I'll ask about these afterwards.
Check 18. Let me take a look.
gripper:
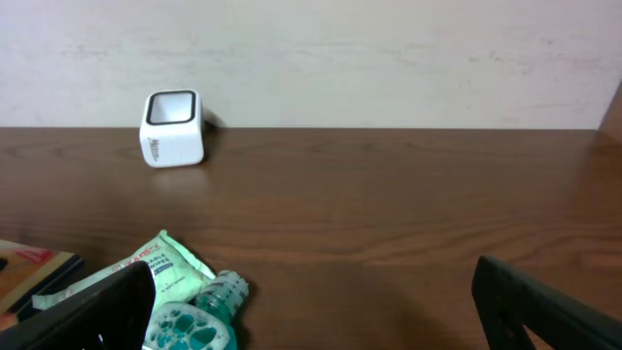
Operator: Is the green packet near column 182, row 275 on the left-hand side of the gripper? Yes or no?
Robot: Yes
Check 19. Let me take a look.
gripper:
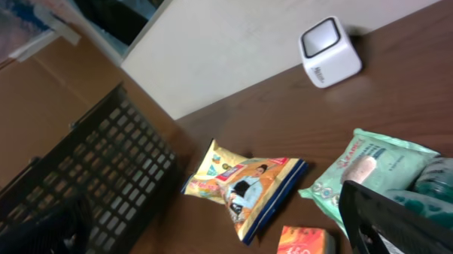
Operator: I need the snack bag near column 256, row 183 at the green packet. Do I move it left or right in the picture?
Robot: right
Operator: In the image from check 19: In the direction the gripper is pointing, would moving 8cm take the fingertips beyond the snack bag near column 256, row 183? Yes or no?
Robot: No
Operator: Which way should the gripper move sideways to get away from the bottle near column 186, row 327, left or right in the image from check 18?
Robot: right
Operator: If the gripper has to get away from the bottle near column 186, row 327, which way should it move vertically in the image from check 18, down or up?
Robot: up
